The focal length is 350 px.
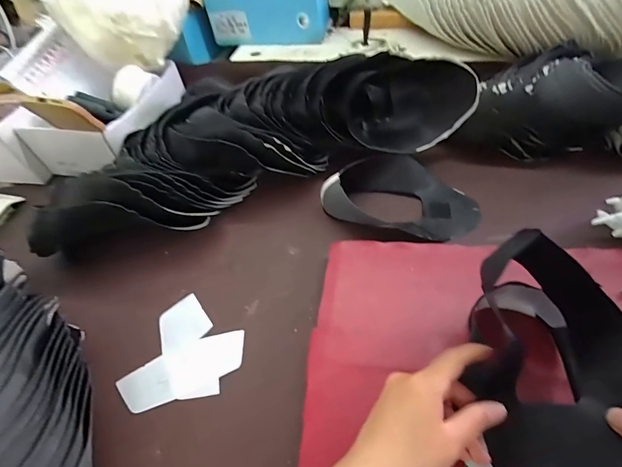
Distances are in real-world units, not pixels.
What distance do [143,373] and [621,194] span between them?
2.069 feet

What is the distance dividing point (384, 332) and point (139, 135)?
0.448 metres

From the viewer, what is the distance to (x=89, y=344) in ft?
1.341

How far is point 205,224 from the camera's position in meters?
0.542

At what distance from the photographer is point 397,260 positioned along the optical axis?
1.427 ft

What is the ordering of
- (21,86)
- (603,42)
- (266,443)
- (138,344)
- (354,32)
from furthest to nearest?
(354,32), (21,86), (603,42), (138,344), (266,443)

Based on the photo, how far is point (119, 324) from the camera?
431 mm

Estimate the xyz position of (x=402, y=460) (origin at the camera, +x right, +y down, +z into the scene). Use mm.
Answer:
(60, 149, 216)

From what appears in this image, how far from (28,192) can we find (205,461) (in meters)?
0.576

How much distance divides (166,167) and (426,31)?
1.888 feet

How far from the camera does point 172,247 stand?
529 millimetres

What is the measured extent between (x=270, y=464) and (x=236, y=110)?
1.517ft

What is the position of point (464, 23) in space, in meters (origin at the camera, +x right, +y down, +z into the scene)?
(0.282, -0.379, 0.634)

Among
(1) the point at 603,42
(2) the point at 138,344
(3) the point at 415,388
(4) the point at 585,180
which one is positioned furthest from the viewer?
(1) the point at 603,42

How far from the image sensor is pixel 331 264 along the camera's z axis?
44.2 cm

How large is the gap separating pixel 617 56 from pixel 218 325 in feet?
2.423

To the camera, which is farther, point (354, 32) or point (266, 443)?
point (354, 32)

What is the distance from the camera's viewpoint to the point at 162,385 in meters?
0.385

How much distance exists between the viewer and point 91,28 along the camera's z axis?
0.629 meters

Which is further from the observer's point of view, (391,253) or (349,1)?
(349,1)

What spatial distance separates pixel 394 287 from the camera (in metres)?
0.412

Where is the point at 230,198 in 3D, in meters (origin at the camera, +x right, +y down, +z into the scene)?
(-0.118, -0.050, 0.550)

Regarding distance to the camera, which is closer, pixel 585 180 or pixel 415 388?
pixel 415 388
